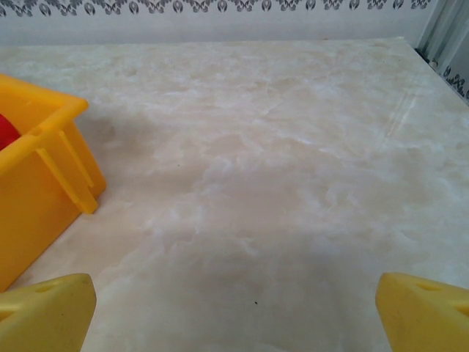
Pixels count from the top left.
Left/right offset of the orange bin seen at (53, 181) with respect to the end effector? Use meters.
About 0.112 m left, I think.
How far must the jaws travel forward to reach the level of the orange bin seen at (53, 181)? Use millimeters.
90 mm or so.
